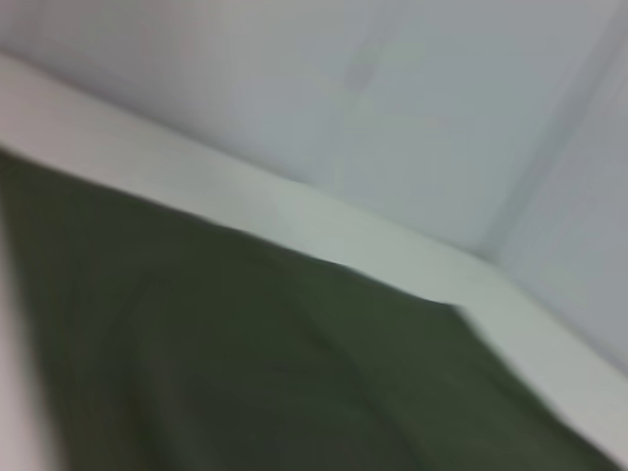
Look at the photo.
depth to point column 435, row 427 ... 53.2 cm
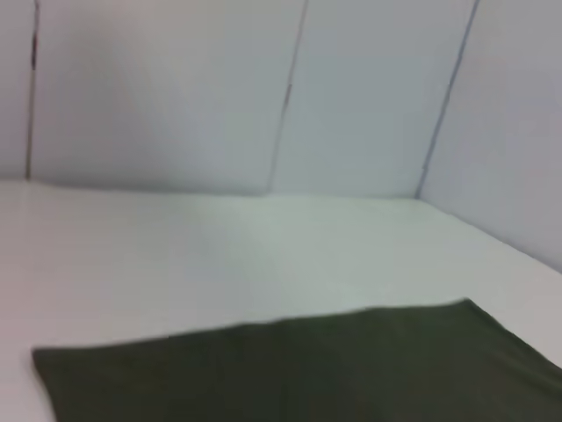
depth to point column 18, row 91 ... 71.9 cm
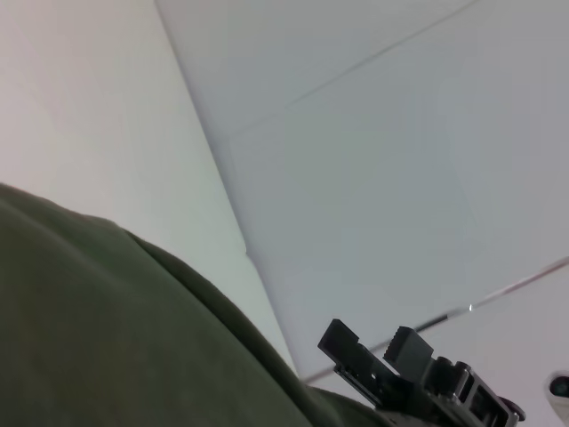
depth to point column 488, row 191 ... 69.4 cm
